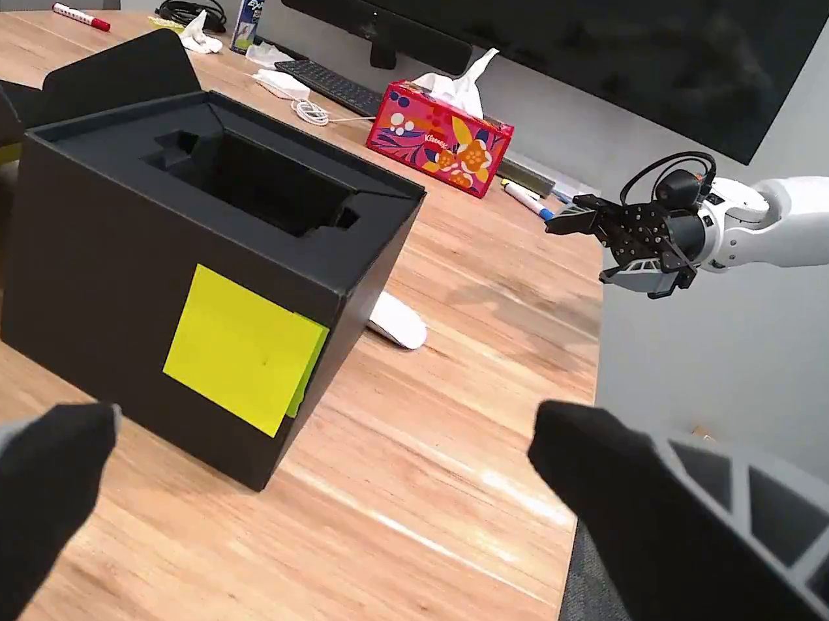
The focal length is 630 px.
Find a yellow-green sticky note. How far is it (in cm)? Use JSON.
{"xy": [243, 358], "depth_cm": 34.9}
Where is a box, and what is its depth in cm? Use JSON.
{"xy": [102, 272], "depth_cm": 36.4}
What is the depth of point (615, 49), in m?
1.269
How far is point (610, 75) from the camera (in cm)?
128.7
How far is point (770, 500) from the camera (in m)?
0.069
